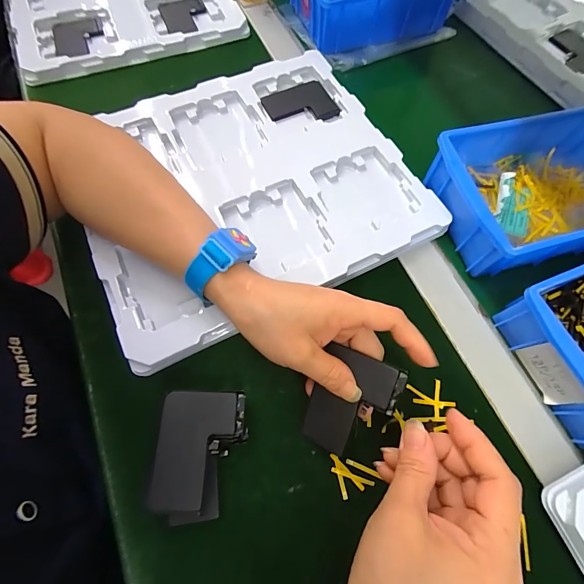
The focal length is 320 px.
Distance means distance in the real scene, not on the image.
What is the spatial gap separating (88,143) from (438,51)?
46.9 centimetres

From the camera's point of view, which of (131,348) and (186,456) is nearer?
(186,456)

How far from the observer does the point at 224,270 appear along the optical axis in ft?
0.737

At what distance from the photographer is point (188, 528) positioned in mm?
231

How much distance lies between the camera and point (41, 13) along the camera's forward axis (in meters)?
0.423

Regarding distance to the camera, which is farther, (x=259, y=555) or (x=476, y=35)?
(x=476, y=35)

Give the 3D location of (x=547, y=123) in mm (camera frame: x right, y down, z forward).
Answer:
(253, -167, 320)

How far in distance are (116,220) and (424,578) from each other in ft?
0.941

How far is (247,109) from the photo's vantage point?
0.366 metres

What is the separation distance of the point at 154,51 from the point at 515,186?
0.448 m

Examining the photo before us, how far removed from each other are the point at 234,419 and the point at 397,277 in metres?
0.198

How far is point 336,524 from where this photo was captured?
23.4 centimetres

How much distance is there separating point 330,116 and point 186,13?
10.47 inches

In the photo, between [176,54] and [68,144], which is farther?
[176,54]

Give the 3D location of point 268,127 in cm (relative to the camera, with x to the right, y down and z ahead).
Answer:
(-2.6, -18.3, 36.0)

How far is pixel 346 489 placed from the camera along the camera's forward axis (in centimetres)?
24.3

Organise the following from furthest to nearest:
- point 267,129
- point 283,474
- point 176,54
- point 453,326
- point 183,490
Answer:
point 176,54 → point 267,129 → point 453,326 → point 283,474 → point 183,490

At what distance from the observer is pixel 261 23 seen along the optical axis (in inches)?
17.75

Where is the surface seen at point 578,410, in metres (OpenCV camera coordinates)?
(0.220, 0.091, 0.249)

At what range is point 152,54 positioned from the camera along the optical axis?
1.327 ft

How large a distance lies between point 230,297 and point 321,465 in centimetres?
14.7

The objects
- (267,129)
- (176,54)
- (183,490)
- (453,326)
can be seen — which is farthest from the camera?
(176,54)

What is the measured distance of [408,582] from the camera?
14.9cm
